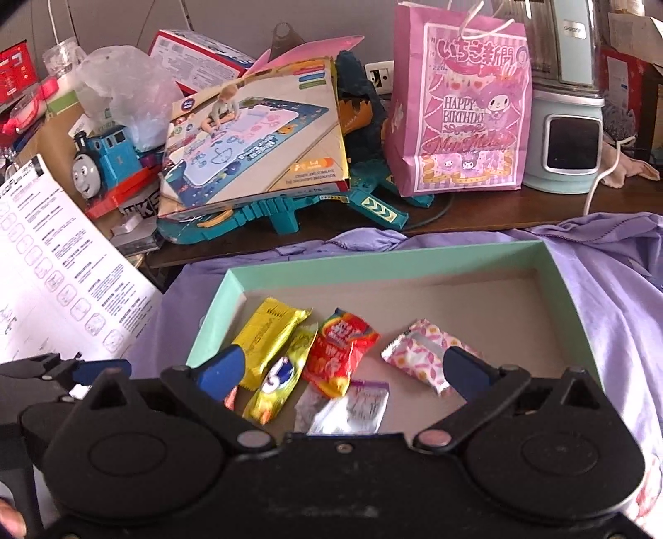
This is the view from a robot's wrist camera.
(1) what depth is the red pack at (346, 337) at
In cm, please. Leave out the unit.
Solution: 29.3
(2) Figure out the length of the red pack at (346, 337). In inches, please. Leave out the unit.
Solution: 3.2
